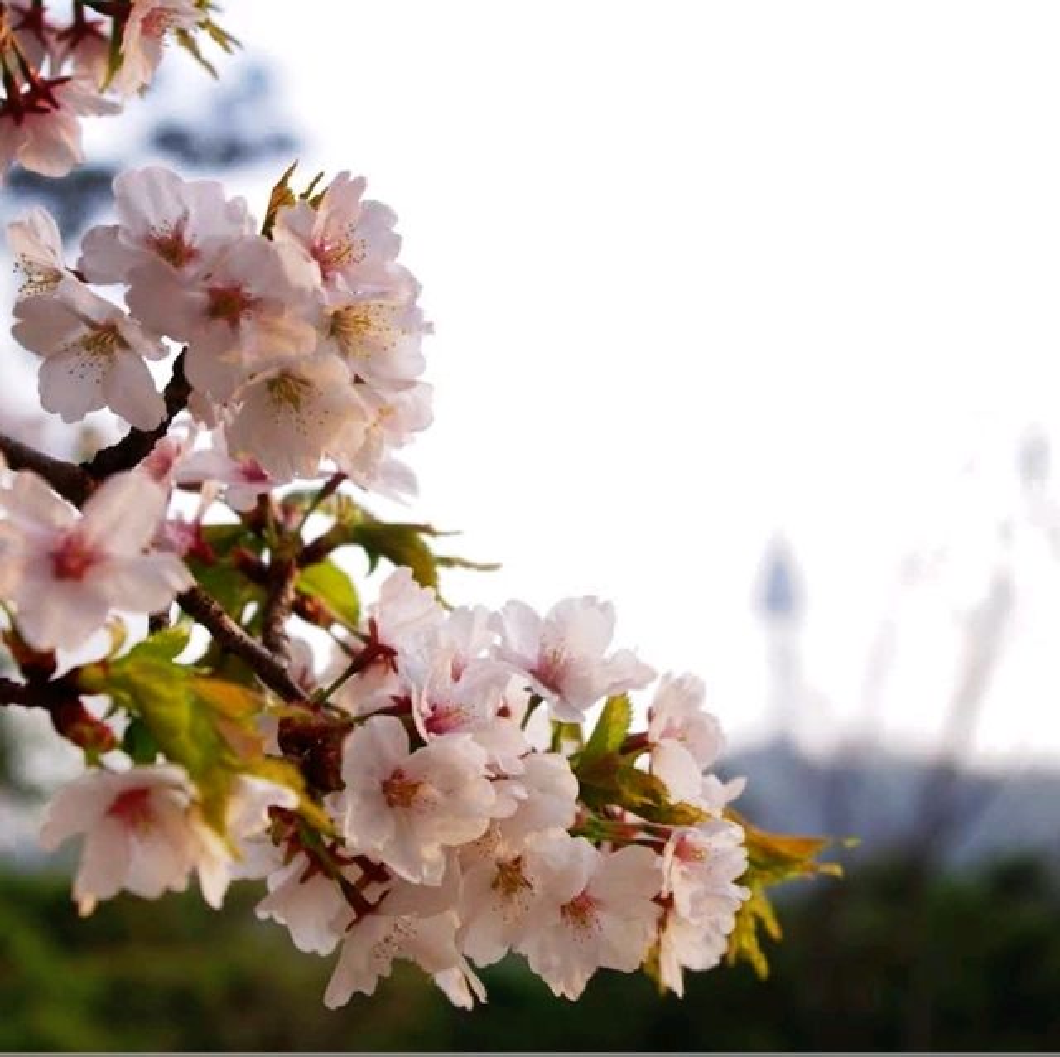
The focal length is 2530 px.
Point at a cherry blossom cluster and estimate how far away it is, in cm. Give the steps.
Pixel: (452, 812)
Endpoints: (45, 827), (736, 792)
Span in the image = sqrt((736 - 45)**2 + (827 - 792)**2) = 692 px
True span ~ 14.0 cm
Depth = focal length * true span / span in the image = 2530 * 14.0 / 692 = 51.2 cm
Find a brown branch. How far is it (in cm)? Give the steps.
Pixel: (143, 436)
Endpoints: (98, 479), (187, 381)
Span in the image = sqrt((187 - 98)**2 + (479 - 381)**2) = 132 px
True span ~ 2.8 cm
Depth = focal length * true span / span in the image = 2530 * 2.8 / 132 = 53.7 cm
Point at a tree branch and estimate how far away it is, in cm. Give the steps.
Pixel: (240, 643)
Endpoints: (184, 592), (303, 699)
Span in the image = sqrt((303 - 184)**2 + (699 - 592)**2) = 160 px
True span ~ 3.4 cm
Depth = focal length * true span / span in the image = 2530 * 3.4 / 160 = 53.8 cm
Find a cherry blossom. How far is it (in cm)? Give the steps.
Pixel: (229, 312)
Endpoints: (130, 307), (308, 315)
Span in the image = sqrt((308 - 130)**2 + (315 - 307)**2) = 178 px
True span ~ 3.5 cm
Depth = focal length * true span / span in the image = 2530 * 3.5 / 178 = 49.7 cm
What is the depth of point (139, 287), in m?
0.497
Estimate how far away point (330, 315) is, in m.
0.501
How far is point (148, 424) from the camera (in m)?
0.517
